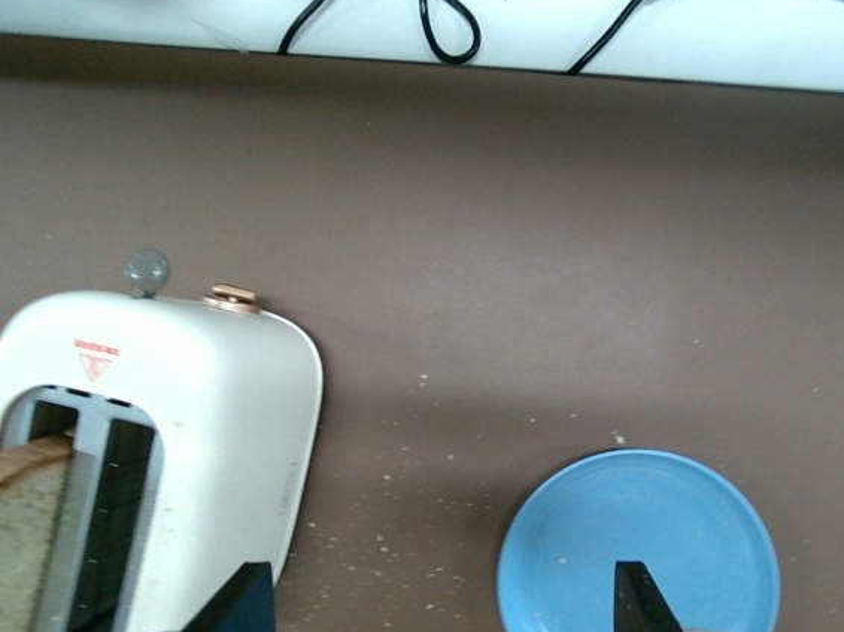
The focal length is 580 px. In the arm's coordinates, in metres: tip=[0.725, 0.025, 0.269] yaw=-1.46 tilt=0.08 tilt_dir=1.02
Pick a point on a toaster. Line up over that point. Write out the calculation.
Toaster: pixel (187, 401)
Where the gripper would land: (493, 422)
Offset right in the image ≈ -0.145 m
Offset up in the image ≈ 0.037 m
Image right, in the arm's axes = (cos(yaw), sin(yaw)) = (cos(-1.46), sin(-1.46)) = (0.111, -0.994)
Image up, in the arm's axes = (-sin(yaw), cos(yaw)) = (0.994, 0.111)
Move = offset right * image right + offset up * image up = -0.145 * (0.111, -0.994) + 0.037 * (0.994, 0.111) = (0.021, 0.148) m
Target = tip + move = (0.725, 0.025) + (0.021, 0.148) = (0.746, 0.173) m
Distance to move = sqrt(0.021^2 + 0.148^2) = 0.149 m
Lined up to begin with (within 0.02 m)? 0.149 >= 0.02, so no
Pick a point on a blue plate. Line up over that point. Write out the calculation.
Blue plate: pixel (650, 506)
Where the gripper would land: (493, 422)
Offset right in the image ≈ 0.117 m
Offset up in the image ≈ -0.062 m
Image right, in the arm's axes = (cos(yaw), sin(yaw)) = (cos(-1.46), sin(-1.46)) = (0.111, -0.994)
Image up, in the arm's axes = (-sin(yaw), cos(yaw)) = (0.994, 0.111)
Move = offset right * image right + offset up * image up = 0.117 * (0.111, -0.994) + (-0.062) * (0.994, 0.111) = (-0.049, -0.123) m
Target = tip + move = (0.725, 0.025) + (-0.049, -0.123) = (0.676, -0.098) m
Distance to move = sqrt((-0.049)^2 + (-0.123)^2) = 0.132 m
Lined up to begin with (within 0.02 m)? 0.132 >= 0.02, so no
